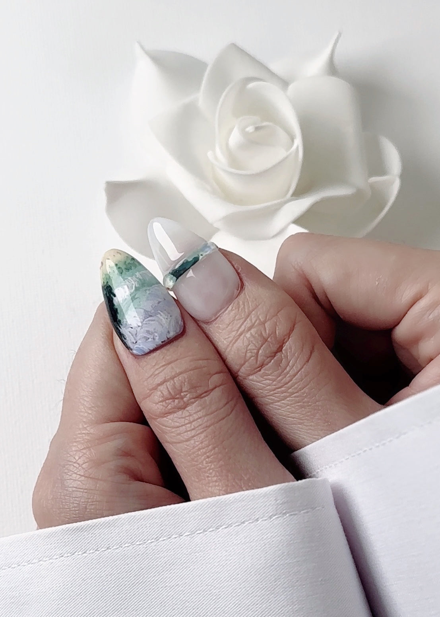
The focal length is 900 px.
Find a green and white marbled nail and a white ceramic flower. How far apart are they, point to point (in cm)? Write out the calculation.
Green and white marbled nail: at (137, 304), depth ≈ 19.7 cm
White ceramic flower: at (251, 153), depth ≈ 23.5 cm
Difference in the image plane ≈ 4.8 cm
Depth difference = 23.5 - 19.7 = 3.8 cm
Distance = √(difference in the image plane² + depth difference²) = √(4.8² + 3.8²) = 6.1 cm
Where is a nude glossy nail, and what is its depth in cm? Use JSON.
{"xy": [193, 269], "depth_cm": 19.9}
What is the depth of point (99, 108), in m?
0.283
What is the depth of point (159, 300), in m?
0.198
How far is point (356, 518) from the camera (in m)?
0.189
